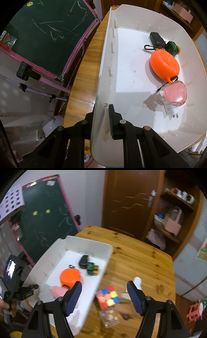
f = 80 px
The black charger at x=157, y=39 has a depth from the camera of 15.5 cm.
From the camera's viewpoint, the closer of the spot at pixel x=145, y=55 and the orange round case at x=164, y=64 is the orange round case at x=164, y=64.
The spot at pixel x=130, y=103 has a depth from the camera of 14.6 cm.
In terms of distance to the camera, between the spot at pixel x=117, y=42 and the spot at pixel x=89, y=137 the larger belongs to the spot at pixel x=117, y=42.
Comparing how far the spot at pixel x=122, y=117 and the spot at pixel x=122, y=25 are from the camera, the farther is the spot at pixel x=122, y=25.
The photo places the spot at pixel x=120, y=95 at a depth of 15.2 cm.
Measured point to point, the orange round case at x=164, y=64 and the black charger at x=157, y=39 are 10.8 cm apart.
